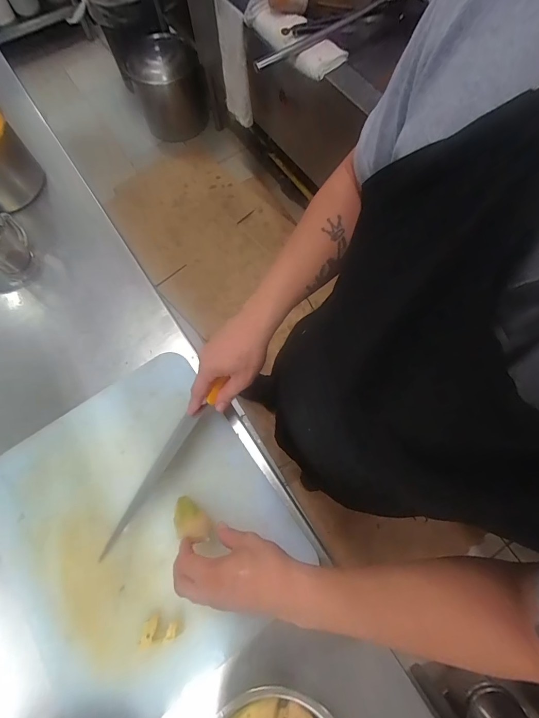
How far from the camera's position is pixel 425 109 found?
23.0 cm

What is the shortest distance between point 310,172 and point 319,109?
0.860 feet

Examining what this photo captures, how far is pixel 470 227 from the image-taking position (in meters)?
0.20

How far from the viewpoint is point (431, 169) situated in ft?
0.71

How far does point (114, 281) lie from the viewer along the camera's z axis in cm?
64.5

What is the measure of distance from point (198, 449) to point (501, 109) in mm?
477

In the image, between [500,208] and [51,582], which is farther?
[51,582]

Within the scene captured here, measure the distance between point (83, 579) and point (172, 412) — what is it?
0.24 metres

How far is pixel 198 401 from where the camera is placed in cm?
47.4

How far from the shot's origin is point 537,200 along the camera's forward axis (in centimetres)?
17.2

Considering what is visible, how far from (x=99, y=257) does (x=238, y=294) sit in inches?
37.92

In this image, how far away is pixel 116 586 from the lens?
0.45m

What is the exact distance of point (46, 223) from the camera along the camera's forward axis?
67.3 cm

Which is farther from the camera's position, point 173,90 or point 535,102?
point 173,90

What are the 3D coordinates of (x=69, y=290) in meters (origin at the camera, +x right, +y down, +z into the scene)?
(-0.369, -0.126, 0.638)

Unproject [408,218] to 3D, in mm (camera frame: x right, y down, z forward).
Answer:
(97, -99, 242)

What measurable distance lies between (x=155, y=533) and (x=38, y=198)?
67.9 centimetres

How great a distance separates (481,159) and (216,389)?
0.36 meters

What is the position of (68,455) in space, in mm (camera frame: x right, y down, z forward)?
(-289, 139, 496)

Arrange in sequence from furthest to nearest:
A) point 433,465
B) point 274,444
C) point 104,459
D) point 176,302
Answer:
point 176,302, point 274,444, point 104,459, point 433,465

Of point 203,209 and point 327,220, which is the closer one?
point 327,220

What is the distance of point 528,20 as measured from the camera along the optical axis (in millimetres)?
176

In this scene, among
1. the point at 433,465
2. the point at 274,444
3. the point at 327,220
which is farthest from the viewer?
the point at 274,444
